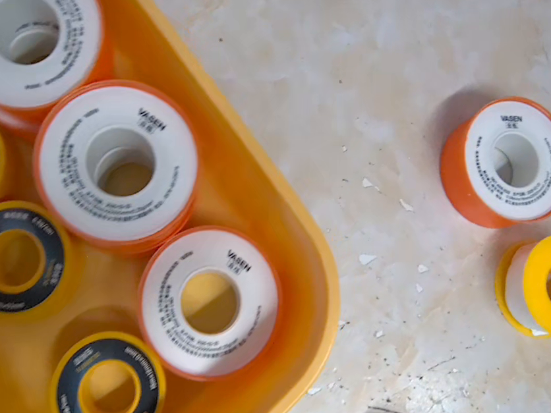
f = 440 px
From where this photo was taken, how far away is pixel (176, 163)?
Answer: About 19.8cm.
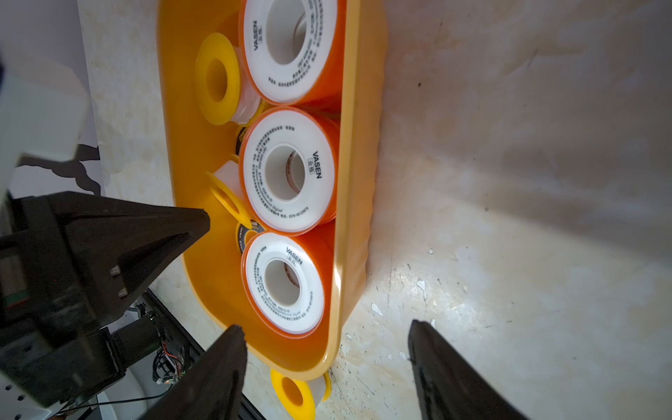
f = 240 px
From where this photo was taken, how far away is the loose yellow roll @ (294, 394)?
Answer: About 23.1cm.
